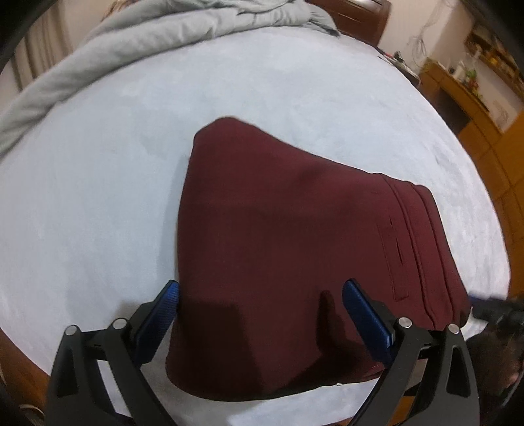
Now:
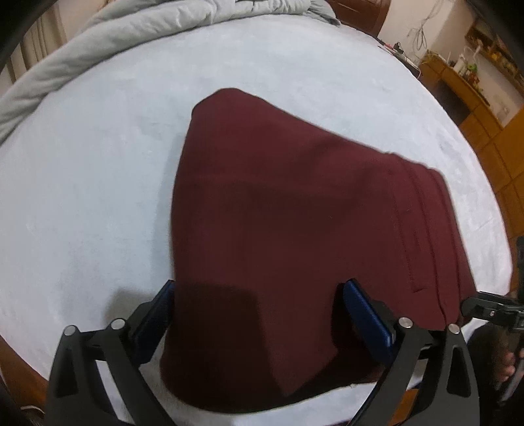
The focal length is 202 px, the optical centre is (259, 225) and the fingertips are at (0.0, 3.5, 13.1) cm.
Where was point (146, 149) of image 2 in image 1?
[152, 168]
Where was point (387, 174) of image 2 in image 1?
[374, 193]
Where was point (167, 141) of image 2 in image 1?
[171, 161]
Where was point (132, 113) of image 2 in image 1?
[137, 131]
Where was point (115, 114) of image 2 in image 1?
[121, 131]
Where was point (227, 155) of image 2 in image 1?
[224, 182]
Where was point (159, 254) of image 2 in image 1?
[165, 264]
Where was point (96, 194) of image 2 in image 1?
[106, 208]
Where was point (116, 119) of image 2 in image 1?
[123, 136]
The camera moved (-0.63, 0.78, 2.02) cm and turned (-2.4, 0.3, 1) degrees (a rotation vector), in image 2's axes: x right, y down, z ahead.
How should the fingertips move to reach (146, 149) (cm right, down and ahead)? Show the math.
Same point in image 1: (152, 168)
Lens distortion: too large to triangulate
Estimated depth: about 17.1 cm
Right of the camera: about -11.5 cm
Down from the camera: about -7.7 cm
From the fingertips = (right, down, depth) - fingertips = (-11.5, -7.7, 17.1) - (0.0, 3.5, 13.1) = (-11.5, -11.2, 4.0) cm
Between the fingers? no
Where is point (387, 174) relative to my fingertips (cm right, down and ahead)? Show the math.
Same point in image 1: (374, 193)
Lens distortion: too large to triangulate
Estimated depth: about 15.4 cm
Right of the camera: about 11.7 cm
Down from the camera: about -4.7 cm
From the fingertips = (right, down, depth) - fingertips = (11.7, -4.7, 15.4) - (0.0, 3.5, 13.1) = (11.7, -8.2, 2.3) cm
Between the fingers? no
